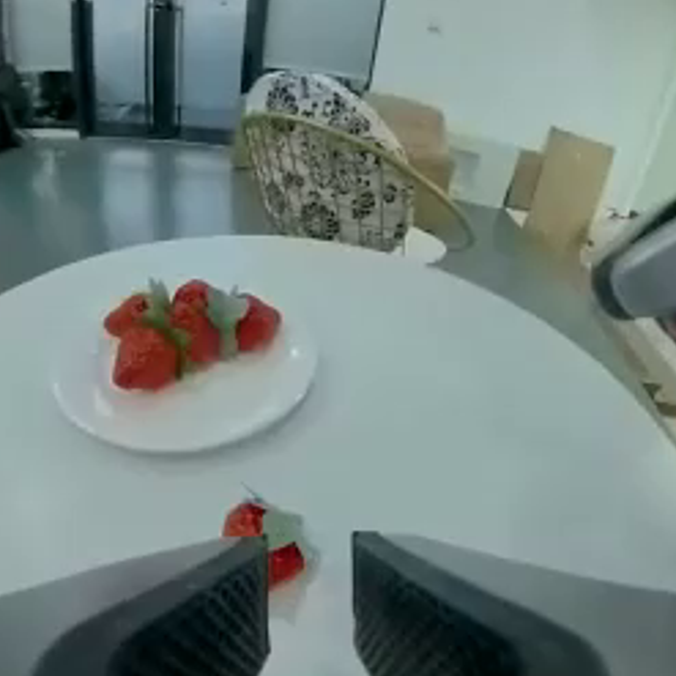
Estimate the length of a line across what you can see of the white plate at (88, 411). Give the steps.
Actual size ≈ 14.1 cm
Edge pixels: (56, 399), (312, 375)
Apparent size = sqrt((312 - 56)^2 + (399 - 375)^2) = 257 px
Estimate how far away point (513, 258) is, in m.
2.57
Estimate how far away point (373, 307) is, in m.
0.32
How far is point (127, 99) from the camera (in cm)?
315.8
